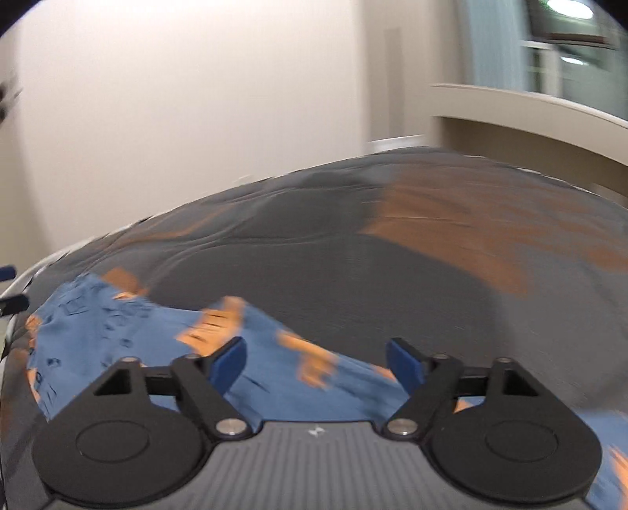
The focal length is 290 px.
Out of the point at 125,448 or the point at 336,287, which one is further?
the point at 336,287

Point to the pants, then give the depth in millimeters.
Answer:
(118,334), 236 millimeters

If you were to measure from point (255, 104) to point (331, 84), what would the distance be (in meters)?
0.565

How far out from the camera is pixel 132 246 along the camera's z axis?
1.555 ft

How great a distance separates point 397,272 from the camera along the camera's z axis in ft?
1.109

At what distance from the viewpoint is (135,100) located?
1068 mm

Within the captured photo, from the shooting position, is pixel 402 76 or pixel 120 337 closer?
pixel 120 337

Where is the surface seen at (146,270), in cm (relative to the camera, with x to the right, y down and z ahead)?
(-25.4, -0.5, 38.4)

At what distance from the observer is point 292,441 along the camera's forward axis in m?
0.053

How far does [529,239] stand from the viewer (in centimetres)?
39.9

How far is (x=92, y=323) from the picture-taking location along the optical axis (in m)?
0.243

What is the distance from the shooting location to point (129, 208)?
128.4 cm

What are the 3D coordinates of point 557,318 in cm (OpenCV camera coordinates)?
(26.5, 4.9, 23.6)

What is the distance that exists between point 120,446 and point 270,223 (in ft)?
1.572

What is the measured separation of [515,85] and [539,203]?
1717 millimetres

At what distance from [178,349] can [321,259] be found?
0.216 m

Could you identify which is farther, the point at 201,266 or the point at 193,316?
the point at 201,266

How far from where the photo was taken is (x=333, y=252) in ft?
1.284
